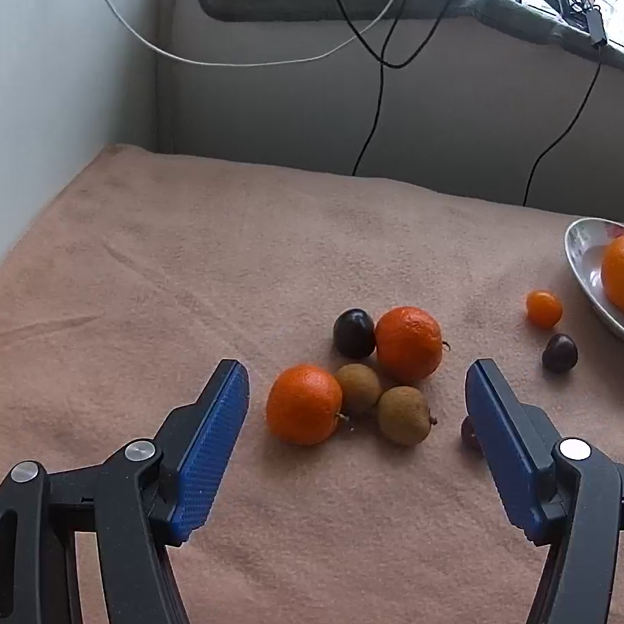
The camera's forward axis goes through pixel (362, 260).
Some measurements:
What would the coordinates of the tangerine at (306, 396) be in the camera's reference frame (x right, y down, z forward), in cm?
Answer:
(-2.2, 6.0, 17.4)
